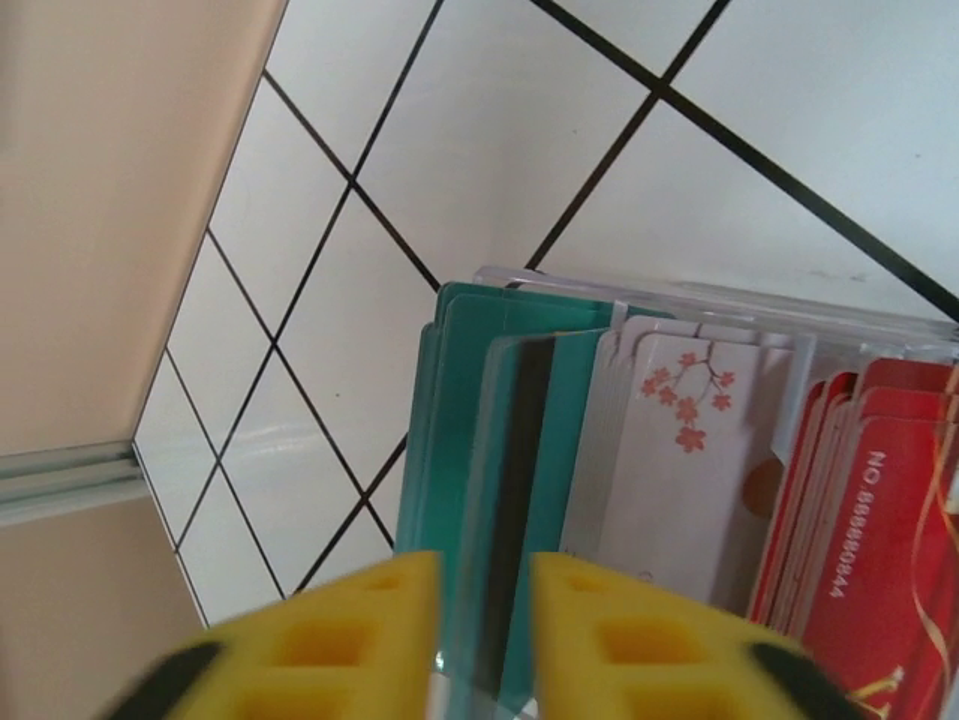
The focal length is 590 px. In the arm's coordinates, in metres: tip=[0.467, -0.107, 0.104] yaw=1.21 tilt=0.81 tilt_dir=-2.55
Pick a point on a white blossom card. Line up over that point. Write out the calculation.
White blossom card: at (676, 450)
Going straight down, the gripper lands at: (596, 529)
Offset right in the picture ≈ 0.015 m
Offset up in the picture ≈ 0.017 m
Picture right, in the arm's axes = (cos(yaw), sin(yaw)) = (cos(1.21), sin(1.21)) = (0.353, 0.936)
Picture up, in the arm's axes = (-sin(yaw), cos(yaw)) = (-0.936, 0.353)
Move = offset right × picture right + offset up × picture up = 0.015 × (0.353, 0.936) + 0.017 × (-0.936, 0.353) = (-0.011, 0.020) m
Target = tip + move = (0.467, -0.107) + (-0.011, 0.020) = (0.456, -0.087) m
Distance to move = √((-0.011)² + 0.020²) = 0.023 m
Already lined up (within 0.02 m)? 0.023 ≥ 0.02, so no
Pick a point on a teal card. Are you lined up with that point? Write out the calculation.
Teal card: at (505, 495)
Going straight down, the gripper lands at: (596, 529)
Offset right in the picture ≈ -0.013 m
Offset up in the picture ≈ 0.008 m
Picture right, in the arm's axes = (cos(yaw), sin(yaw)) = (cos(1.21), sin(1.21)) = (0.353, 0.936)
Picture up, in the arm's axes = (-sin(yaw), cos(yaw)) = (-0.936, 0.353)
Move = offset right × picture right + offset up × picture up = -0.013 × (0.353, 0.936) + 0.008 × (-0.936, 0.353) = (-0.012, -0.009) m
Target = tip + move = (0.467, -0.107) + (-0.012, -0.009) = (0.455, -0.116) m
Distance to move = √((-0.012)² + (-0.009)²) = 0.015 m
Lined up (within 0.02 m)? 0.015 < 0.02, so yes
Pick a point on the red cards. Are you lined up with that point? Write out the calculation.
Red cards: at (884, 509)
Going straight down, the gripper lands at: (596, 529)
Offset right in the picture ≈ 0.047 m
Offset up in the picture ≈ 0.010 m
Picture right, in the arm's axes = (cos(yaw), sin(yaw)) = (cos(1.21), sin(1.21)) = (0.353, 0.936)
Picture up, in the arm's axes = (-sin(yaw), cos(yaw)) = (-0.936, 0.353)
Move = offset right × picture right + offset up × picture up = 0.047 × (0.353, 0.936) + 0.010 × (-0.936, 0.353) = (0.007, 0.048) m
Target = tip + move = (0.467, -0.107) + (0.007, 0.048) = (0.474, -0.059) m
Distance to move = √(0.007² + 0.048²) = 0.049 m
Lined up (within 0.02 m)? 0.049 ≥ 0.02, so no
